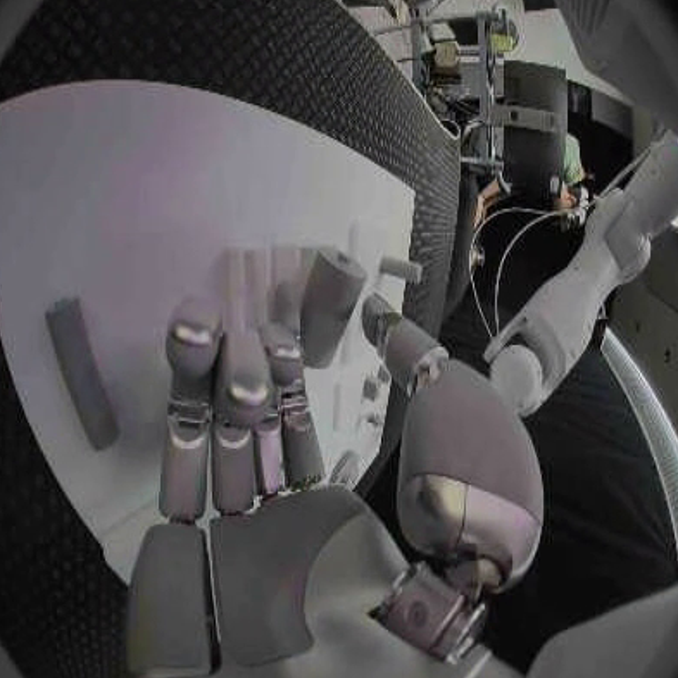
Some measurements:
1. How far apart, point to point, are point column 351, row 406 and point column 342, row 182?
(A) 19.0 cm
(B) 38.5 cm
A
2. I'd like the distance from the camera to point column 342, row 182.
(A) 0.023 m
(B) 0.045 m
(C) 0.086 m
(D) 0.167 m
D
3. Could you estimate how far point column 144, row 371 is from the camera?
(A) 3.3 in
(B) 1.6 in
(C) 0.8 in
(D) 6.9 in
A
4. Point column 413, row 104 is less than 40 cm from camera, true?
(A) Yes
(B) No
A
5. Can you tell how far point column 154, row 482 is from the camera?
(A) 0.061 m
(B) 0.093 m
B
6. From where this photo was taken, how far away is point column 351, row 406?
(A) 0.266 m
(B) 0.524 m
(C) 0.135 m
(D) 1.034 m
A
